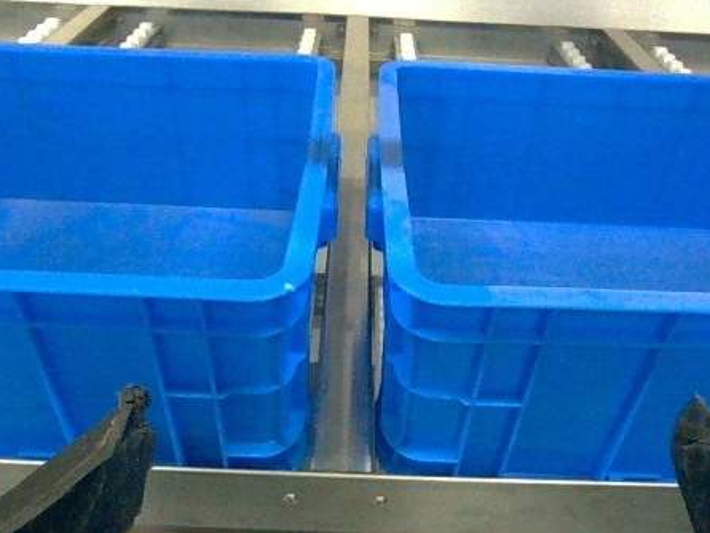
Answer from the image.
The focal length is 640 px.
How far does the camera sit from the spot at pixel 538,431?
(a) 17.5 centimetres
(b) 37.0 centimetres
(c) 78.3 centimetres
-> (b)
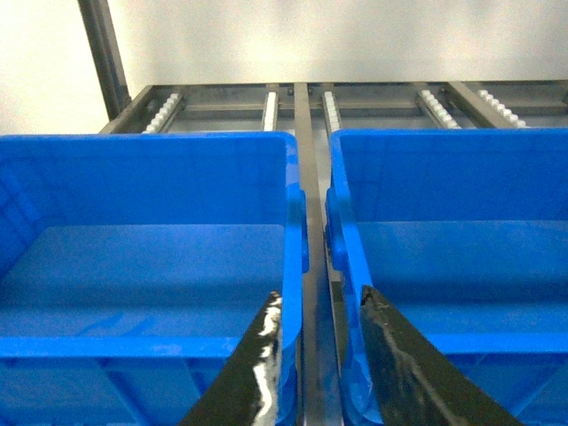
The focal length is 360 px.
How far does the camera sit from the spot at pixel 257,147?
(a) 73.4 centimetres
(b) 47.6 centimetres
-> (b)
